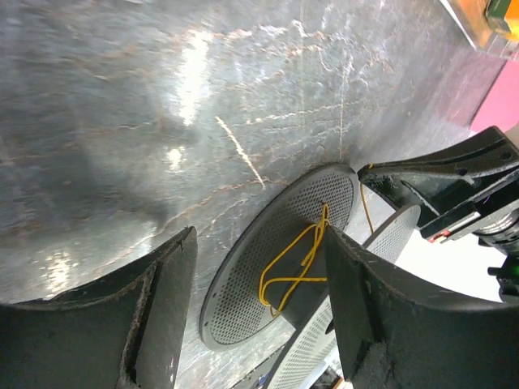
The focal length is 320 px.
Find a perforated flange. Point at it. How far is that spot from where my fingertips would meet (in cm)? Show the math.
Where the fingertips would meet: at (259, 236), depth ≈ 14.9 cm
Perforated flange: at (233, 316), depth ≈ 25.3 cm
Ahead = object depth − fingertip depth = 25.3 − 14.9 = 10.4 cm
Right of the fingertips ≈ -2.3 cm
Down from the fingertips ≈ 7.7 cm
Distance = √(ahead² + right² + down²) = √(10.4² + (-2.3)² + 7.7²) = 13.1 cm
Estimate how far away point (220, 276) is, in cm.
20.8
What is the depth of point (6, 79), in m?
0.080
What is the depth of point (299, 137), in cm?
19.5
